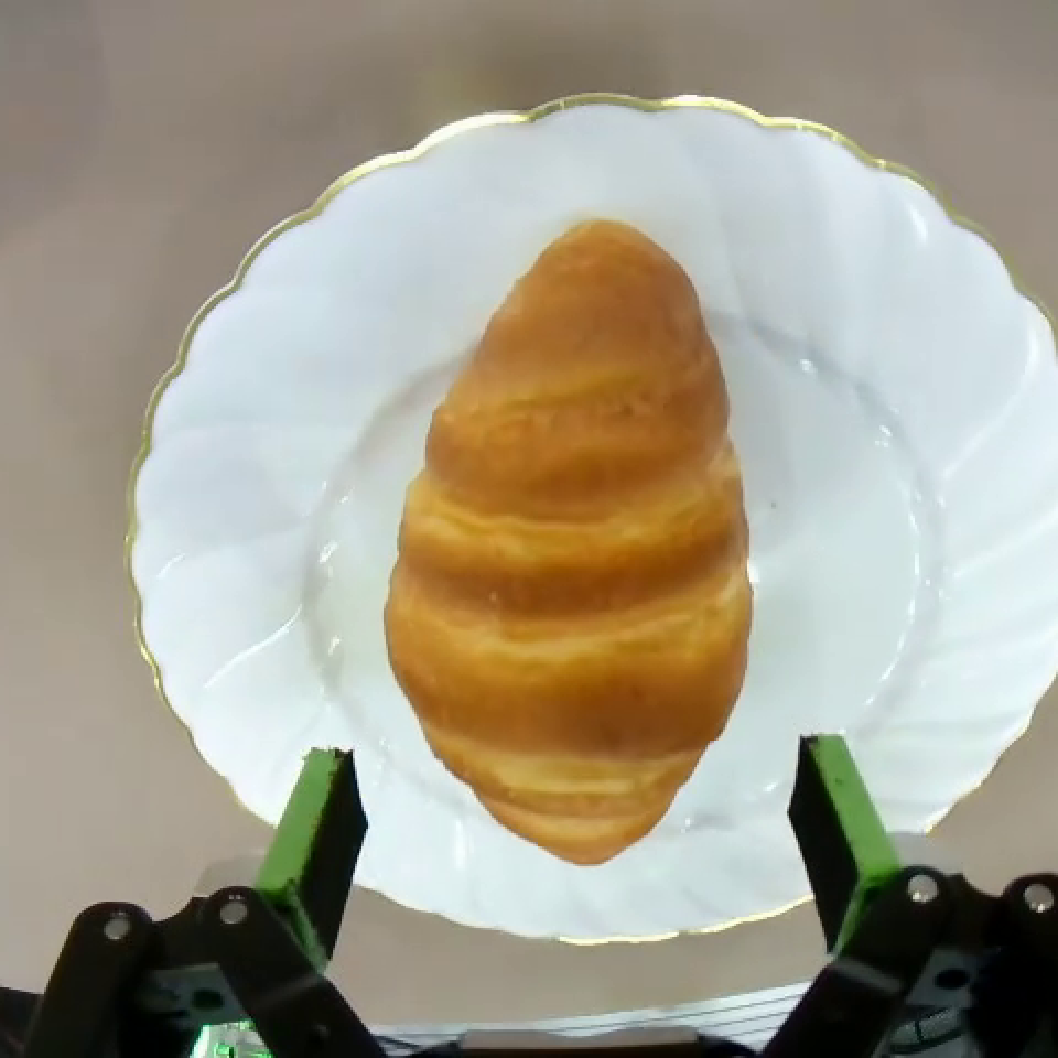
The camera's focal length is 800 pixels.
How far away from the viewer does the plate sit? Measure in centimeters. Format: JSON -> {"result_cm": 14.9}
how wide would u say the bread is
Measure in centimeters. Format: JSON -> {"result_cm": 6.1}
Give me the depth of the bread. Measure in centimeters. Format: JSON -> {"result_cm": 12.4}
